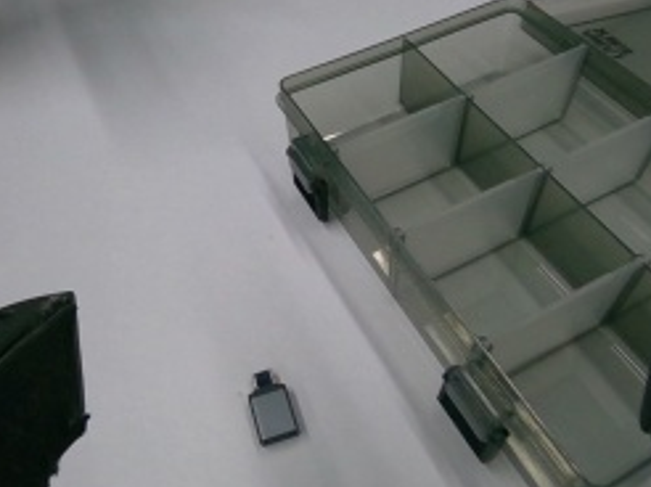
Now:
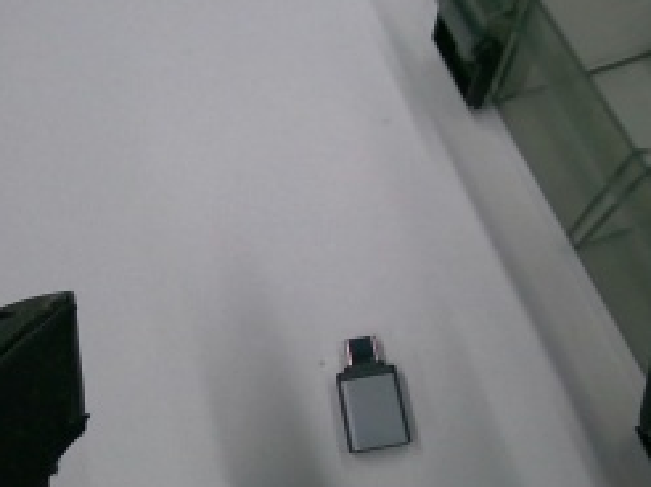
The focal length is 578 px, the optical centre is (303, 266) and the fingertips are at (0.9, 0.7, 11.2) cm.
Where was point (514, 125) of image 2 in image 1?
[351, 229]
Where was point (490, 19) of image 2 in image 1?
[315, 168]
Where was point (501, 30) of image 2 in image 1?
[324, 174]
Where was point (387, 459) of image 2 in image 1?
[286, 446]
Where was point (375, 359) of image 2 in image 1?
[273, 383]
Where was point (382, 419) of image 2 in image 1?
[279, 419]
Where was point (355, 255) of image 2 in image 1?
[256, 320]
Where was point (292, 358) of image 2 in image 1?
[218, 390]
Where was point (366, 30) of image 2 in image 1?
[253, 182]
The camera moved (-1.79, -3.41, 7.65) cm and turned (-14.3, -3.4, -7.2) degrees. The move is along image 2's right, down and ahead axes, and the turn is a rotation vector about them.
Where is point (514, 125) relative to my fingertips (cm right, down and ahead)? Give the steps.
Match in image 1: (351, 229)
Lens distortion: small
Without the rotation = (351, 229) rotated by (14.3, 3.4, 7.2) degrees = (403, 87)
Disparity in x = 403 - 514 = -111 px
Pixels from centre = 403 - 303 = 100 px
Depth = (focal length × move right - pixels from centre × move ahead) / disparity = (578 × (-1.79) - 100 × 7.65) / (-111) = (-1034.62 - 765) / (-111) = -1799.62 / (-111) = 16.2 cm
Right of the camera = (x - centre x) × depth / focal length = (514 - 303) × 16.2 / 578 = 5.9 cm
Down from the camera = (y - centre y) × depth / focal length = (125 - 266) × 16.2 / 578 = -4.0 cm
From the fingertips = (right, down, depth) - fingertips = (5.9, -4.0, 16.2) - (0.9, 0.7, 11.2) = (5.0, -4.7, 5.0) cm
Is that point where the fingertips would close? no
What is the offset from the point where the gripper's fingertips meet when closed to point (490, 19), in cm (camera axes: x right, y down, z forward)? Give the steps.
Match in image 1: (315, 168)
Lens distortion: small
Without the rotation = (315, 168) rotated by (14.3, 3.4, 7.2) degrees = (375, 14)
Disparity in x = 375 - 490 = -115 px
Pixels from centre = 375 - 303 = 72 px
Depth = (focal length × move right - pixels from centre × move ahead) / disparity = (578 × (-1.79) - 72 × 7.65) / (-115) = (-1034.62 - 550.8) / (-115) = -1585.42 / (-115) = 13.8 cm
Right of the camera = (x - centre x) × depth / focal length = (490 - 303) × 13.8 / 578 = 4.5 cm
Down from the camera = (y - centre y) × depth / focal length = (19 - 266) × 13.8 / 578 = -5.9 cm
From the fingertips = (right, down, depth) - fingertips = (4.5, -5.9, 13.8) - (0.9, 0.7, 11.2) = (3.6, -6.6, 2.6) cm
Is that point where the fingertips would close? no
